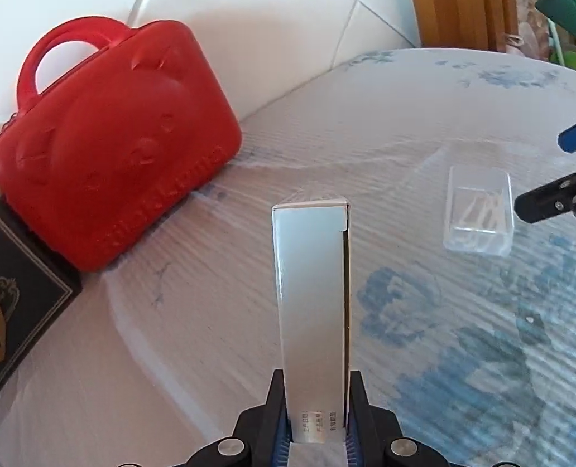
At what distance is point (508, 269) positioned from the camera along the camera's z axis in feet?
0.76

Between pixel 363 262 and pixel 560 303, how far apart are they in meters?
0.17

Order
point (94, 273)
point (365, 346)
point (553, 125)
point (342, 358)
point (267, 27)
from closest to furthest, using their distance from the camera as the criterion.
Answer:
point (342, 358)
point (365, 346)
point (553, 125)
point (94, 273)
point (267, 27)

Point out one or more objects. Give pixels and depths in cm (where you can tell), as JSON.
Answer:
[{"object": "clear plastic box", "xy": [480, 215]}, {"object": "white medicine box", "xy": [312, 301], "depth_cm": 8.0}]

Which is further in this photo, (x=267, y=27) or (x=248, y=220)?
(x=267, y=27)

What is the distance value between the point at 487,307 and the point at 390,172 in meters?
0.19

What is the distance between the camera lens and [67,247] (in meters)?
0.36

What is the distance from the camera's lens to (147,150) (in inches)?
14.42

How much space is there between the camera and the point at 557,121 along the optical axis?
0.35 meters

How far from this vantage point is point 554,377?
0.533 feet

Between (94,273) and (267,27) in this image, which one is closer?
(94,273)

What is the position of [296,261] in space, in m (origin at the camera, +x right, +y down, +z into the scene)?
(0.002, 0.006, 0.080)

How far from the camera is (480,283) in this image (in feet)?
0.77

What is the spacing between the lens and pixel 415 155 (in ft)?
1.22

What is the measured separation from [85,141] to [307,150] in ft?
0.91

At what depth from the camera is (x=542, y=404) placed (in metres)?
0.15

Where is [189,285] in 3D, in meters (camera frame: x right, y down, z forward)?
(-0.102, 0.051, 0.342)

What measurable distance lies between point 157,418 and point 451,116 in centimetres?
48.9
